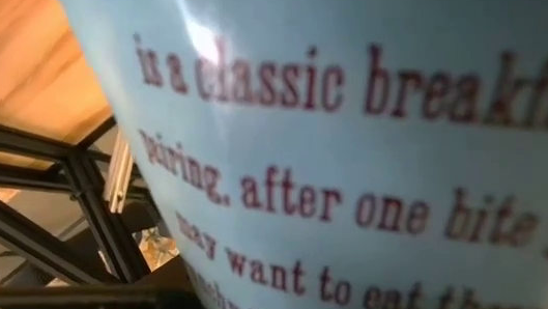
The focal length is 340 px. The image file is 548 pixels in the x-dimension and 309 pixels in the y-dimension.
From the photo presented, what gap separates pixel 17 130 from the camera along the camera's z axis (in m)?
0.359

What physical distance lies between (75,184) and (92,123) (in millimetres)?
78

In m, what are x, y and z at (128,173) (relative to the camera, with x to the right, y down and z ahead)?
(-0.183, 0.024, 0.419)

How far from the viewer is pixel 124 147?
1.359 ft

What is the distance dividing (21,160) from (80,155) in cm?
6.1

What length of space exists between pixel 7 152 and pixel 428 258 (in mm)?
439

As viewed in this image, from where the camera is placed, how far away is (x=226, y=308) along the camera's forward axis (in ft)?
0.146

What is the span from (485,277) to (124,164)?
0.431m

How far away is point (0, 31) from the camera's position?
0.282 metres

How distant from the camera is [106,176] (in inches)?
16.55

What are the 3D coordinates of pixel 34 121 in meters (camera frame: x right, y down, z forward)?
(-0.267, -0.036, 0.367)

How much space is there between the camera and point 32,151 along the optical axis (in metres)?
0.377

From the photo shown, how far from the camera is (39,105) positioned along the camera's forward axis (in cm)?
35.9

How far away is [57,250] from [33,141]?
14.7 centimetres

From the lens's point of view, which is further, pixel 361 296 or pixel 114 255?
pixel 114 255

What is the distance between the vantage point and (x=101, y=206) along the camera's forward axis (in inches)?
15.34

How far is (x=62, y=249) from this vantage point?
0.308m

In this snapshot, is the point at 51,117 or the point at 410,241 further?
the point at 51,117

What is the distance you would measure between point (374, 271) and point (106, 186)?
0.432 m

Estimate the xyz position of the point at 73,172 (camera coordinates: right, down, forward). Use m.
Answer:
(-0.244, 0.022, 0.402)
